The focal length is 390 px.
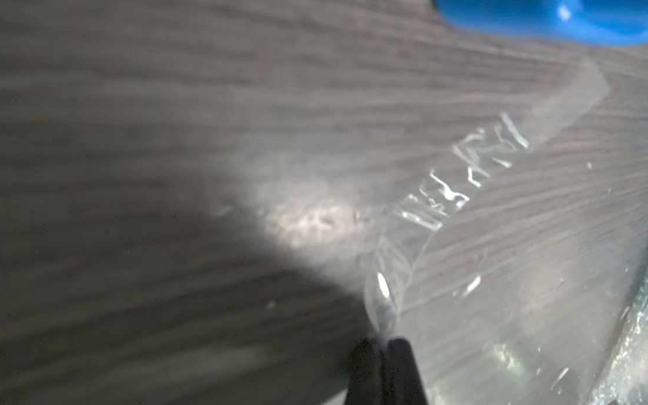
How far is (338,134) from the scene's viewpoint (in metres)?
0.067

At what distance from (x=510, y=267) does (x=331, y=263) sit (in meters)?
0.073

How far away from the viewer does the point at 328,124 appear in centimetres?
6.5

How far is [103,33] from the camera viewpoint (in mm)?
45

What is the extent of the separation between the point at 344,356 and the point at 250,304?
3.2cm

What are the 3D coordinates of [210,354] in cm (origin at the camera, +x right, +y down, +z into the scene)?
(-1.8, 2.3, 7.3)

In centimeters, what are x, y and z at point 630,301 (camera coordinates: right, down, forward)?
(19.2, 5.8, 23.2)

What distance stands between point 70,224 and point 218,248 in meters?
0.019

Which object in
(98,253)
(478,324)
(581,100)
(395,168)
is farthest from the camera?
(478,324)

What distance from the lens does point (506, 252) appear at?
11.7 cm

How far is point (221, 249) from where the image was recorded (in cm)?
6.5

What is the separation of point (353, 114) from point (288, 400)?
2.29 inches

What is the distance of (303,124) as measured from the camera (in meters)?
0.063

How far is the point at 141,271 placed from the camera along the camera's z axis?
0.060 metres

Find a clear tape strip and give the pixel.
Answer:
(462, 171)

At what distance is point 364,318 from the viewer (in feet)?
0.304

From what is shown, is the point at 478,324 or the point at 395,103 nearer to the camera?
the point at 395,103

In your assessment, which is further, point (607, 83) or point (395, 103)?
point (607, 83)
